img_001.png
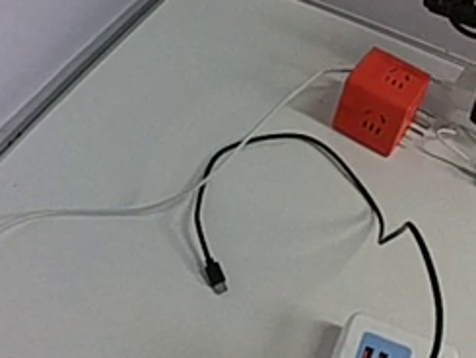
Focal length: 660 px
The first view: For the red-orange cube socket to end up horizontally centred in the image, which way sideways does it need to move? left
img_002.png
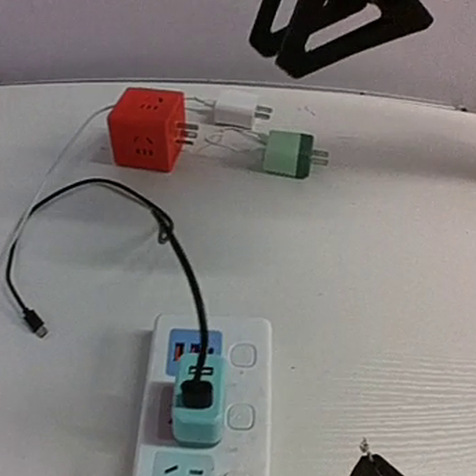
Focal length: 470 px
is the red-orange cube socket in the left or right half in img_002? left
